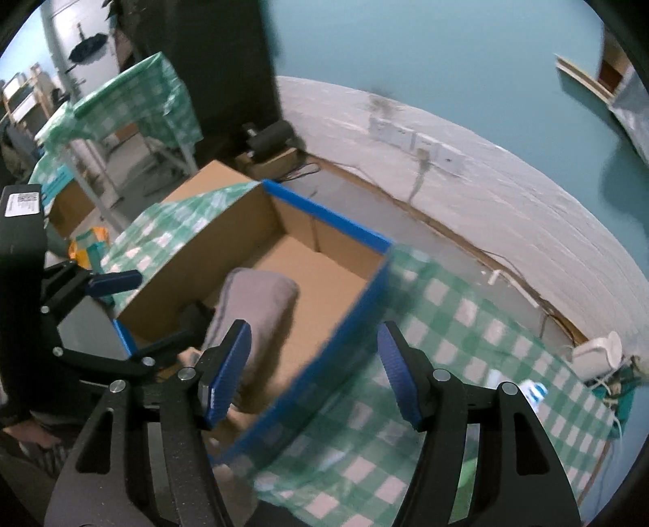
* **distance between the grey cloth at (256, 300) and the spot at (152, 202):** 47.1 inches.
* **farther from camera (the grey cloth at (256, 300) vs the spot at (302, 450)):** The grey cloth at (256, 300).
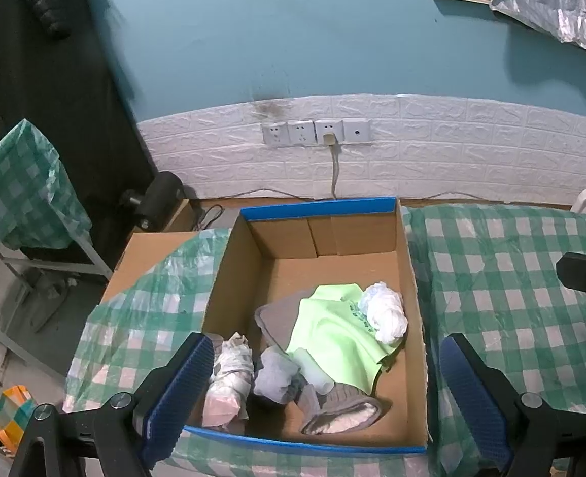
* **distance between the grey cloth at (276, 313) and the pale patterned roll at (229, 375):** 5.3 inches.
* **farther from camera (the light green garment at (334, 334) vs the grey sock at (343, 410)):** The light green garment.
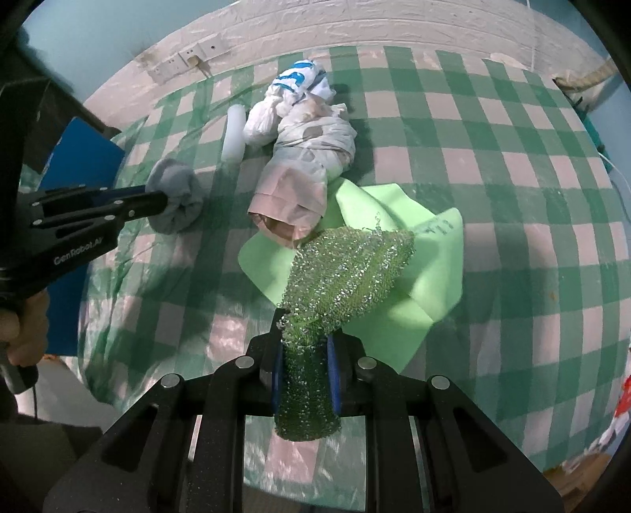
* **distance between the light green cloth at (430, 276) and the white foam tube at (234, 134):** 8.0 inches.
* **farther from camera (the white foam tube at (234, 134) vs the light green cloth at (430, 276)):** The white foam tube.
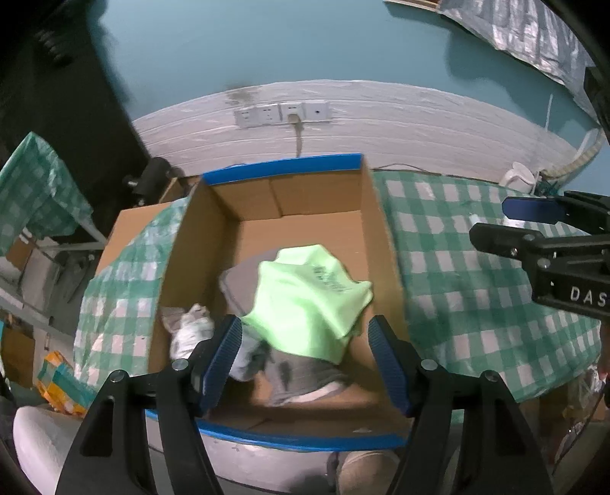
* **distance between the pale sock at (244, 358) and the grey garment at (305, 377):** 2.3 inches.
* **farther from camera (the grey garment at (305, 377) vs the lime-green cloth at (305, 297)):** The lime-green cloth.
